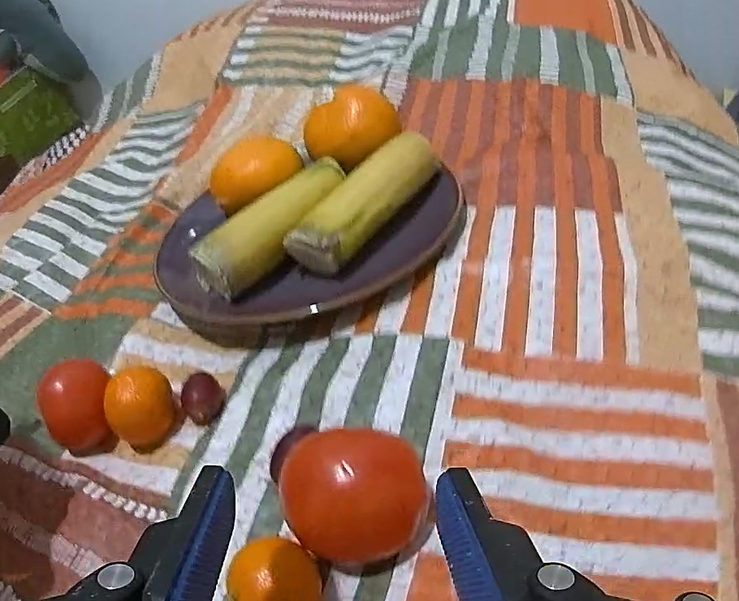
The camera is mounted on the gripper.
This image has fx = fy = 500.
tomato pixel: (71,402)
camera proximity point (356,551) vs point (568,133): point (356,551)
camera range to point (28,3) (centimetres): 109
